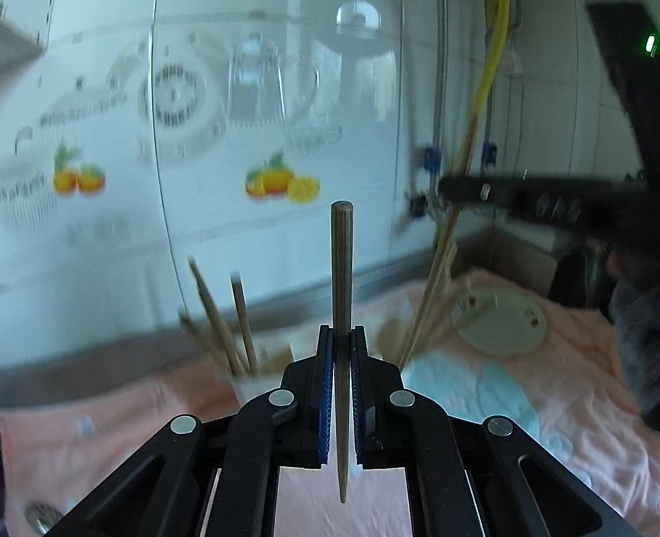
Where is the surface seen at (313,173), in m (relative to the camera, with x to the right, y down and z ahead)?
(-0.021, -0.120, 0.391)

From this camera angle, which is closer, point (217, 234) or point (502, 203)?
point (502, 203)

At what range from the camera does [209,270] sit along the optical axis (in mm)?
373

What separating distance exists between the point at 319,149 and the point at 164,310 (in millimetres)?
283

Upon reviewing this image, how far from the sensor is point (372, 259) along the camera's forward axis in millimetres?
510

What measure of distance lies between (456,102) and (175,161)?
44.9 cm

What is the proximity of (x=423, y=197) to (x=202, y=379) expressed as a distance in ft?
1.406

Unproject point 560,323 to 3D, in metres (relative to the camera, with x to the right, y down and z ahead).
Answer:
(0.418, 0.106, 0.462)

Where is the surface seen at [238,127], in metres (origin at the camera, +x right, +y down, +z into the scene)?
(-0.103, -0.155, 0.316)

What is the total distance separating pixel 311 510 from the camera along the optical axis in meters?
0.269

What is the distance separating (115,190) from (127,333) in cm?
18.2

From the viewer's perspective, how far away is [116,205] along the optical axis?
0.915 ft

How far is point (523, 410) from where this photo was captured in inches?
14.26

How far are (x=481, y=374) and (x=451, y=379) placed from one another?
51 mm

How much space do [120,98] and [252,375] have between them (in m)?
0.304

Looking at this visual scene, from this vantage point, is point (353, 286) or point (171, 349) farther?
point (353, 286)

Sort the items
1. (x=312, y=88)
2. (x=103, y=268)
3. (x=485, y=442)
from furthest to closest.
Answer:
(x=312, y=88) > (x=103, y=268) > (x=485, y=442)

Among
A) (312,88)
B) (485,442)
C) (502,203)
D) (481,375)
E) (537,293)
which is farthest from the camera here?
(537,293)

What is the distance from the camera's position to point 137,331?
1.147ft

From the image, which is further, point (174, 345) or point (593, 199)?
point (174, 345)

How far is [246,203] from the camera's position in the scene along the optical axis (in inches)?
14.23

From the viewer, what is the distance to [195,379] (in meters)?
0.372

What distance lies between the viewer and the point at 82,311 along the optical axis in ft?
0.975
